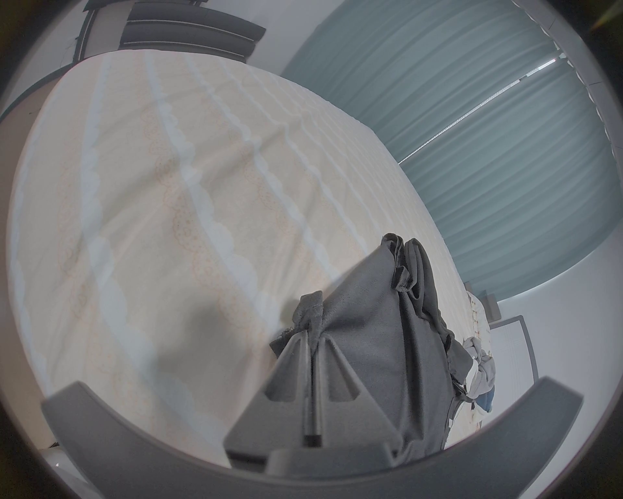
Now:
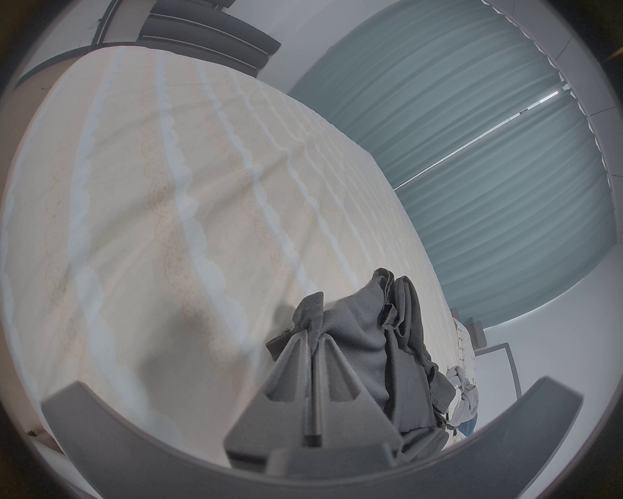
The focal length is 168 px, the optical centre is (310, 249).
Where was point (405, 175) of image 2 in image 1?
[408, 148]
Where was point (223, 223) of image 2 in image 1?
[228, 189]
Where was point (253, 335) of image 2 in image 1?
[264, 292]
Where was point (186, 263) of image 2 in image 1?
[194, 225]
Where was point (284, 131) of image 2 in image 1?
[279, 108]
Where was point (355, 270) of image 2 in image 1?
[363, 234]
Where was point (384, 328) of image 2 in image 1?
[398, 291]
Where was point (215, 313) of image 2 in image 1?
[225, 271]
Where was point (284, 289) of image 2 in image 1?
[292, 248]
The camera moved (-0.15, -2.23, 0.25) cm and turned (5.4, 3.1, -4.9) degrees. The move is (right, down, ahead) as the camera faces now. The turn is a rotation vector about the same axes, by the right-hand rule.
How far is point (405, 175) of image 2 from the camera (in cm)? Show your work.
In image 1: (408, 148)
Lens distortion: too large to triangulate
Estimated depth ~ 125.8 cm
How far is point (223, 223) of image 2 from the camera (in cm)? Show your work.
In image 1: (228, 189)
Lens distortion: too large to triangulate
Estimated depth ~ 12.1 cm
